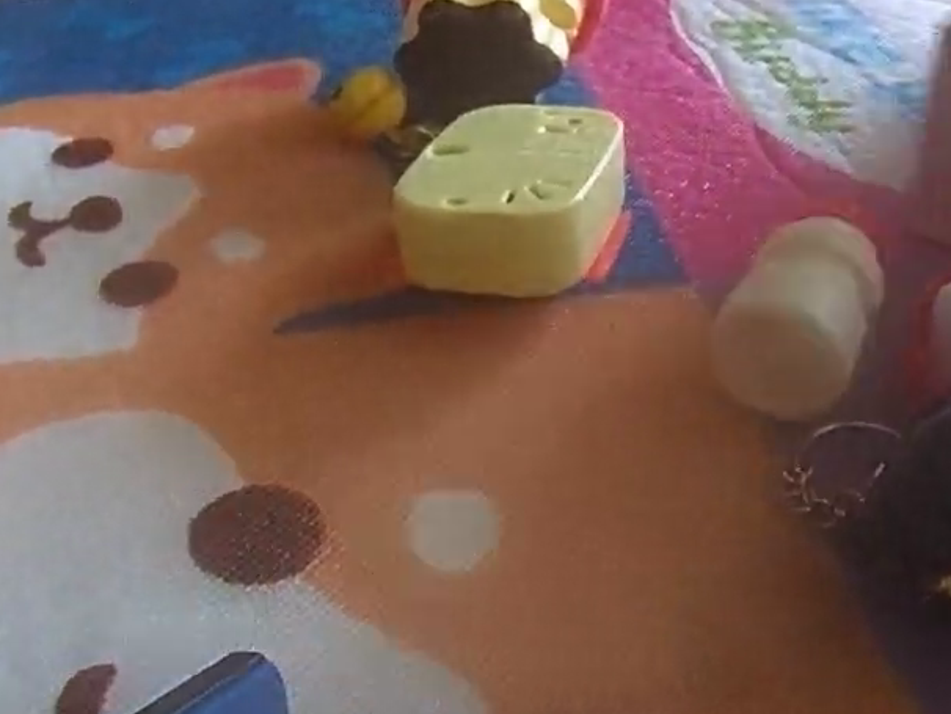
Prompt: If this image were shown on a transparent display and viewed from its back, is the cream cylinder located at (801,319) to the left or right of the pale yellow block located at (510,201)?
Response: Left.

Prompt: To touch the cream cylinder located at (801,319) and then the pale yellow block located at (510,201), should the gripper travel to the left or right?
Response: Left.

